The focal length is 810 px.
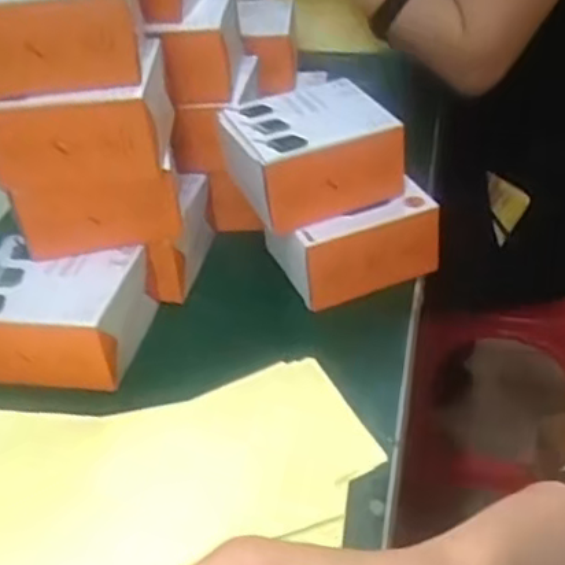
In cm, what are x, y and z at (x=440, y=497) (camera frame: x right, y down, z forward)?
(23.3, 31.6, 118.9)

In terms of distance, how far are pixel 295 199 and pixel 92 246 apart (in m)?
0.153

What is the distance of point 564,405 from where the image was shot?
4.727 feet

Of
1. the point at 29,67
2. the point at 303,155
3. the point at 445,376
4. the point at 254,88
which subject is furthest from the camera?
the point at 445,376

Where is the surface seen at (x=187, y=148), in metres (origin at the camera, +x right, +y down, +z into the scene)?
(-0.078, -0.109, 0.660)

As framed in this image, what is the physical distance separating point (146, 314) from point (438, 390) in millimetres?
855

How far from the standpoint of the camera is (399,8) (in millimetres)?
768

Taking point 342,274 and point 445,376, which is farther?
point 445,376

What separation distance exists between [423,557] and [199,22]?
44.3cm

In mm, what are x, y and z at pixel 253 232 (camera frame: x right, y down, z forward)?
(-25, -43, 696)

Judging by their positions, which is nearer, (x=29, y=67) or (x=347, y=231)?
(x=29, y=67)

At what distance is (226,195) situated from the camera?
2.253 ft

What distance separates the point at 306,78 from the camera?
79.5cm

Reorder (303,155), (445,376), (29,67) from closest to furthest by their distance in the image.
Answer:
(29,67), (303,155), (445,376)

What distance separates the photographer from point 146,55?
564 millimetres

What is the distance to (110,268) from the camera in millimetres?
582

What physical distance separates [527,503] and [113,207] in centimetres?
35.3

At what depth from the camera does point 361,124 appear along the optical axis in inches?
23.46

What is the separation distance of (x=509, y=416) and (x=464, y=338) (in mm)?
388

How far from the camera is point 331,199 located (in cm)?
60.4

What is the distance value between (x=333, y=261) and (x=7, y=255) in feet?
0.792

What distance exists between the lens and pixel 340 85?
24.89 inches

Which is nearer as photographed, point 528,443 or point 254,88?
point 254,88
